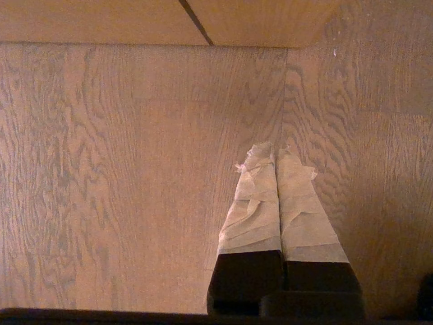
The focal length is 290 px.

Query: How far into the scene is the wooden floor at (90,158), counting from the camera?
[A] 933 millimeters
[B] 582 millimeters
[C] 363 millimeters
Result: [B]
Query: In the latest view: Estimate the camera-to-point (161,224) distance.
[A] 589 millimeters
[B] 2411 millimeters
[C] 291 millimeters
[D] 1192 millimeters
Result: [A]
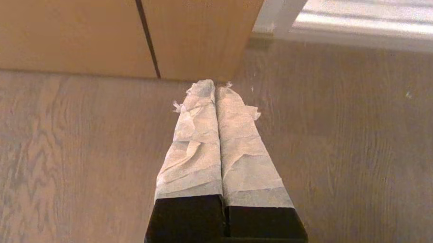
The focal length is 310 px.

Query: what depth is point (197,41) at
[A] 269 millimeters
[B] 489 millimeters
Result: [B]
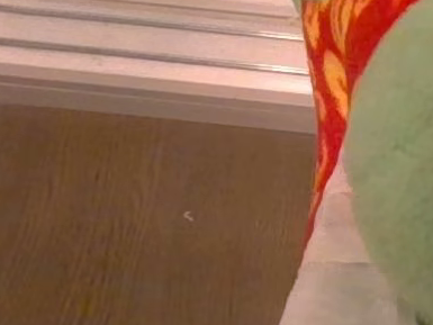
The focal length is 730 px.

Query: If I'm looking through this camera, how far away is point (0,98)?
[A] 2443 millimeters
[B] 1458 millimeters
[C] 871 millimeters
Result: [C]
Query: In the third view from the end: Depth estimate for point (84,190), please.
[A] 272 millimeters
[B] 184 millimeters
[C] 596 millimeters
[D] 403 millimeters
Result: [C]
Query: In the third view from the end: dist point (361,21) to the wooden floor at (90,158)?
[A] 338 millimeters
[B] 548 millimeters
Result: [B]
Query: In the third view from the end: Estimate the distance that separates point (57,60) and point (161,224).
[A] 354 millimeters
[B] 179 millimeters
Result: [A]
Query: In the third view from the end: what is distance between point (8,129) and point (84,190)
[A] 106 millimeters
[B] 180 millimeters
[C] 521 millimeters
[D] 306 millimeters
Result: [B]
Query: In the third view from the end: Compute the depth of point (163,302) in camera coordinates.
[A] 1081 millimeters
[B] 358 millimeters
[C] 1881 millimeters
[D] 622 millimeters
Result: [D]
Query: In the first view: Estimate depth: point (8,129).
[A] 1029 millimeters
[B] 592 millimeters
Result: [B]
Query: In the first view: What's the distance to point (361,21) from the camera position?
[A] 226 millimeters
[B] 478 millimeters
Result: [B]
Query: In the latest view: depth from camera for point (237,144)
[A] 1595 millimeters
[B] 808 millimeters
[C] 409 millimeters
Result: [B]
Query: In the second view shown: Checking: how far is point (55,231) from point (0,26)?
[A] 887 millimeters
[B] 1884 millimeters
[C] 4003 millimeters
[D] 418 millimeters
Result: [D]
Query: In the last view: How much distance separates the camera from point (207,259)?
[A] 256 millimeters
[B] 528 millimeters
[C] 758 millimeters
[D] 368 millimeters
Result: [C]
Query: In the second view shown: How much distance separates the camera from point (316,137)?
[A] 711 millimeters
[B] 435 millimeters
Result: [A]
